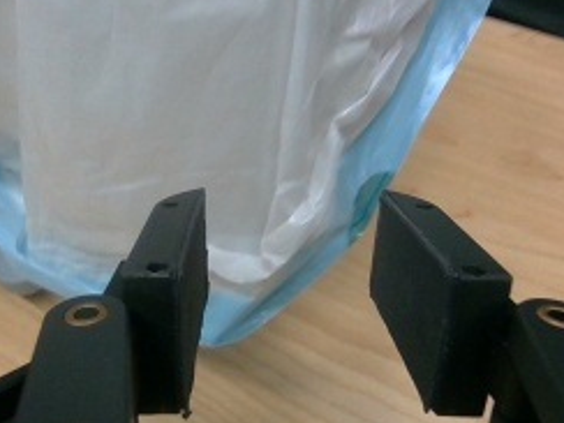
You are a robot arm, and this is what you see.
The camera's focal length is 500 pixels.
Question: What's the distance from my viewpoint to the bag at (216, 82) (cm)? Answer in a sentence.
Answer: The camera is separated from the bag at (216, 82) by 12.1 cm.

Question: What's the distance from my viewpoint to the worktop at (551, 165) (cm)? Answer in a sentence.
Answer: The camera is separated from the worktop at (551, 165) by 33.8 cm.

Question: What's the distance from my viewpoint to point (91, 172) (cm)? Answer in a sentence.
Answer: The camera is separated from point (91, 172) by 13.7 cm.

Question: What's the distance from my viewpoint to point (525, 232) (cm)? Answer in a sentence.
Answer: The camera is separated from point (525, 232) by 29.6 cm.

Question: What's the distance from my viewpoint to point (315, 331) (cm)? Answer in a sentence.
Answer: The camera is separated from point (315, 331) by 23.9 cm.

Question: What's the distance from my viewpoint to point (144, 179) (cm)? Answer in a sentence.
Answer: The camera is separated from point (144, 179) by 13.8 cm.

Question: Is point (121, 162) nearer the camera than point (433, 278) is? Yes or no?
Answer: No

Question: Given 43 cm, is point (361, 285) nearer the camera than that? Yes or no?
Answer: Yes

